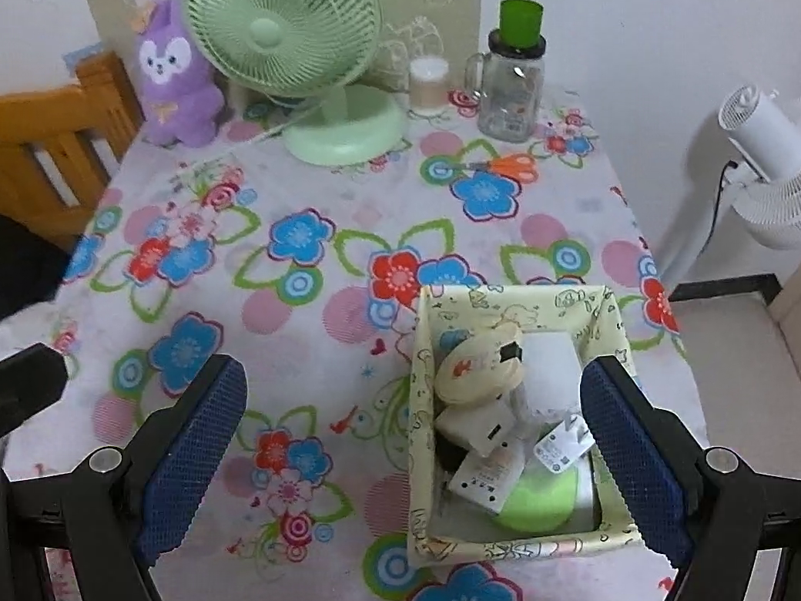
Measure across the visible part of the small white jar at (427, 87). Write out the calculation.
Real size ≈ 8.4 cm
Edge pixels: (427, 114), (428, 55)
Size in the image = sqrt((428 - 427)^2 + (114 - 55)^2) = 59 px
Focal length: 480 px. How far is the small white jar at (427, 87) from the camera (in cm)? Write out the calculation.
Distance = focal length * real size / size in the image = 480 * 8.4 / 59 = 68.3 cm
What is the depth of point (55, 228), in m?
0.843
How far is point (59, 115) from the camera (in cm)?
63.3
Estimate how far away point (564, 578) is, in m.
0.282
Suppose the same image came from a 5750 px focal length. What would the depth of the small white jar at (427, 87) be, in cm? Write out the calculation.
Distance = focal length * real size / size in the image = 5750 * 8.4 / 59 = 818.6 cm
